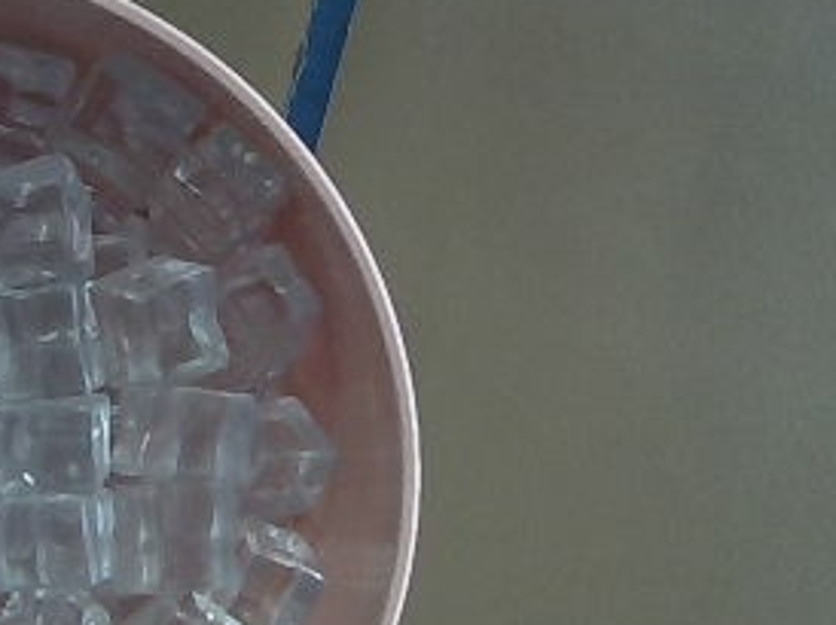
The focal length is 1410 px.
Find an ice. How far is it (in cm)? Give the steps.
Position in the image: (151, 306)
Endpoints: (148, 261), (167, 379)
Apparent size = √((167 − 148)² + (379 − 261)²) = 120 px
Real size ≈ 2.6 cm
Distance = focal length × real size ÷ apparent size = 1410 × 2.6 ÷ 120 = 30.6 cm
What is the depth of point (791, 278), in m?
0.363
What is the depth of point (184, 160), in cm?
29.4
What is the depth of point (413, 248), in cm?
36.2
